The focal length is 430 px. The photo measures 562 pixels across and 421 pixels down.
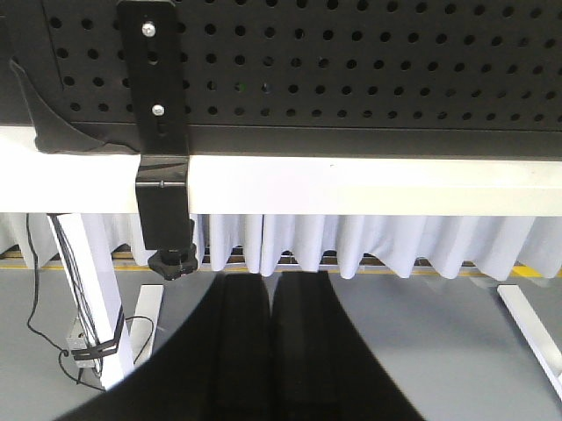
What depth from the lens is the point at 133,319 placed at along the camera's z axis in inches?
45.26

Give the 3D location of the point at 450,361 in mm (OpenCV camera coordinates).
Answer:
(471, 448, 1137)

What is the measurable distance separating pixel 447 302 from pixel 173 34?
1285 millimetres

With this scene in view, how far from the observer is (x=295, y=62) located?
9.73 inches

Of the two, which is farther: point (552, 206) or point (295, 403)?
point (552, 206)

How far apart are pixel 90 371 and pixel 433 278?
1013 mm

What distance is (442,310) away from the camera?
4.165 feet

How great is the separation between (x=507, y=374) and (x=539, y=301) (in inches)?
13.02

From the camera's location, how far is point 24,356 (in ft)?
3.541

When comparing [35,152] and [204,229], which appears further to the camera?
[204,229]

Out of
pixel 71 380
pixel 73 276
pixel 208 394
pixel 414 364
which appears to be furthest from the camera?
pixel 414 364

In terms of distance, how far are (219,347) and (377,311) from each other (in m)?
1.260

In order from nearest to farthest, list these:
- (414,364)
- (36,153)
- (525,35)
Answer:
(525,35), (36,153), (414,364)

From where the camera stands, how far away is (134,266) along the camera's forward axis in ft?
4.357

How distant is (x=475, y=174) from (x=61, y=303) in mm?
1217

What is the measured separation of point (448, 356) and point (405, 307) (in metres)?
0.173

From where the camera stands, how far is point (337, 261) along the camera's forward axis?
46.59 inches

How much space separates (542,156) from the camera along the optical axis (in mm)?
298

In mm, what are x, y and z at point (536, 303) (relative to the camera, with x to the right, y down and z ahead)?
(812, 343, 1326)

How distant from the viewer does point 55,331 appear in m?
1.144

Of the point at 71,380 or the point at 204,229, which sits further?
the point at 204,229

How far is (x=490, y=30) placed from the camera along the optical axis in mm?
240

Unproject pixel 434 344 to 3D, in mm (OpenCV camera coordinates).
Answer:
(443, 416, 1178)
